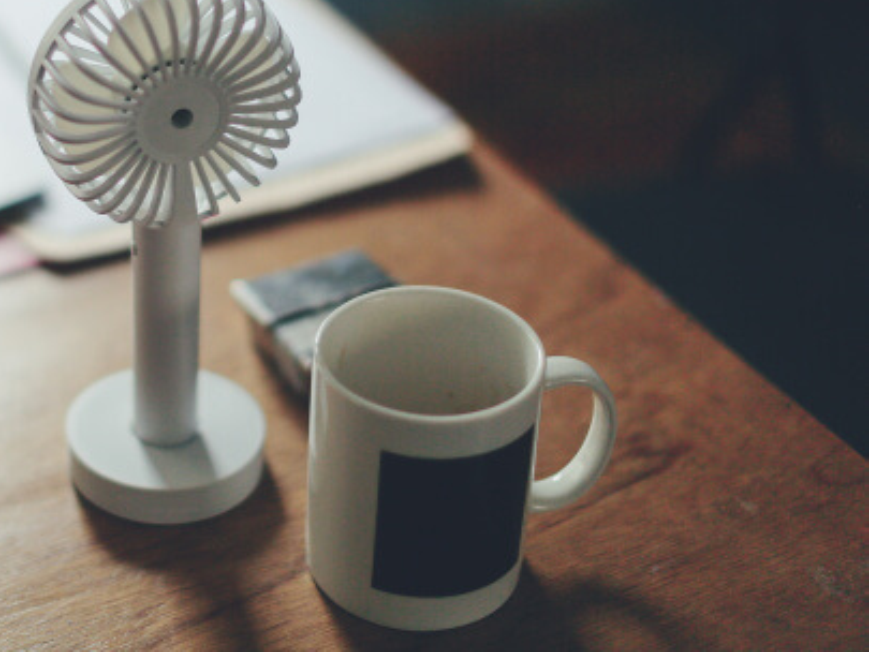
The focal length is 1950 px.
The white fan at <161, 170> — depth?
Roughly 666 mm from the viewpoint.
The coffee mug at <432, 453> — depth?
Roughly 638 mm from the viewpoint.
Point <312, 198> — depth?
Roughly 922 mm from the viewpoint.
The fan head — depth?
Roughly 649 mm from the viewpoint.
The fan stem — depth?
Roughly 711 mm from the viewpoint.
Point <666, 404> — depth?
Roughly 784 mm from the viewpoint.
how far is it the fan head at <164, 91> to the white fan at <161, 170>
Straight line: 31 mm.
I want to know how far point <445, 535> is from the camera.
That's 657 mm.
